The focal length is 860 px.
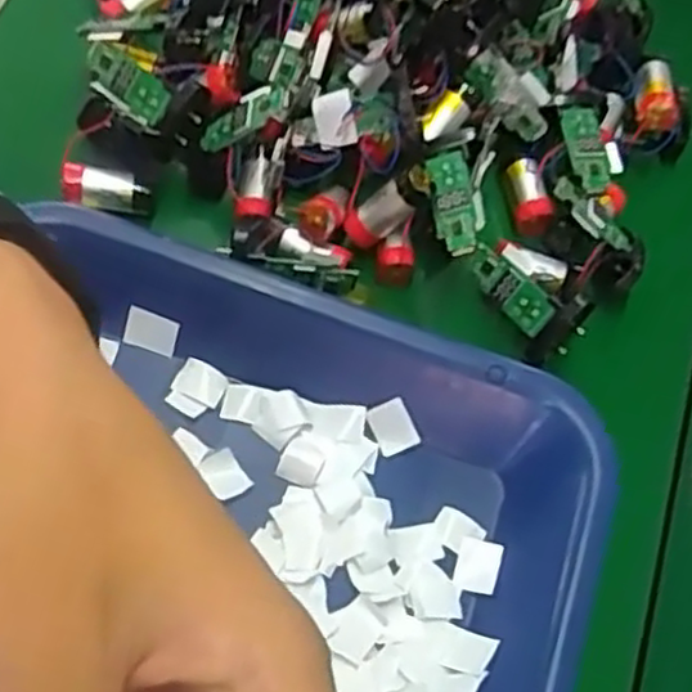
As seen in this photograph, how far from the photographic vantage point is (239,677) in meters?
0.15

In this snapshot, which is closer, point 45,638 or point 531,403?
point 45,638

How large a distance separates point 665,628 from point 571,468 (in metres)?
0.08

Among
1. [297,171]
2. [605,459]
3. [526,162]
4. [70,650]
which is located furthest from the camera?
[526,162]

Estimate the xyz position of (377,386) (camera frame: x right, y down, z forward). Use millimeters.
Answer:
(11, 17, 337)

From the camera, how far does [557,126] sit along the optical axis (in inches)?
15.94

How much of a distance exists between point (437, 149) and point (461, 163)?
1.1 centimetres

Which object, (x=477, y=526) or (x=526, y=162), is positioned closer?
(x=477, y=526)

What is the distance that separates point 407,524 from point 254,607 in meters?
0.18

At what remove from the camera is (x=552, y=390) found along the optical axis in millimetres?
330

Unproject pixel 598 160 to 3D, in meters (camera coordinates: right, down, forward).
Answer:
(0.100, -0.071, 0.392)

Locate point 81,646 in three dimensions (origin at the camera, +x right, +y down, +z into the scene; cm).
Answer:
(-4.5, 5.1, 13.7)

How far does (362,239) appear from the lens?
1.238 feet

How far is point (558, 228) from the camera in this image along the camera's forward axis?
1.322ft

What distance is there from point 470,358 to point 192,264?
10.8 centimetres

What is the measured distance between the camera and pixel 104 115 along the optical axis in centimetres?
36.7

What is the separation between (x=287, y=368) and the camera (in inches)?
13.34

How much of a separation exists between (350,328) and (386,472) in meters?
0.06

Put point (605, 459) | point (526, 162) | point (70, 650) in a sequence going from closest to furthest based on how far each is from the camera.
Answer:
point (70, 650), point (605, 459), point (526, 162)

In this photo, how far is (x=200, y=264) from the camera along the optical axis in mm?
329

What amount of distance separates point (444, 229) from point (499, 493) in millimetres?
105

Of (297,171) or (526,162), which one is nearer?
(297,171)

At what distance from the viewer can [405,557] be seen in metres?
0.32
